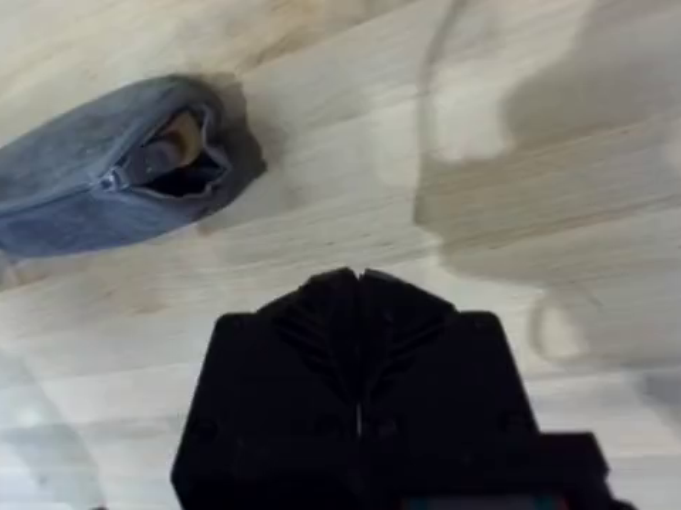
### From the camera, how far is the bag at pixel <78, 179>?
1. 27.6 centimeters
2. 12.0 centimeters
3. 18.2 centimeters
1. 27.6 centimeters

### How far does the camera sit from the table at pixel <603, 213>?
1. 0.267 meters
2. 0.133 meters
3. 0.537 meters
1. 0.267 meters

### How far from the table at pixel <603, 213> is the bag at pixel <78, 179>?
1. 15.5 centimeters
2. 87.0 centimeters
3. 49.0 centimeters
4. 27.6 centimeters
4. 27.6 centimeters

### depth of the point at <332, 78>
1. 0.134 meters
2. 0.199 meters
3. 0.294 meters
3. 0.294 meters

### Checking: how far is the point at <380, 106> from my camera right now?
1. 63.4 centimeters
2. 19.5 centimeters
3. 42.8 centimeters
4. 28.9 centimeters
4. 28.9 centimeters

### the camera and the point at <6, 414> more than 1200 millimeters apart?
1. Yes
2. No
2. No

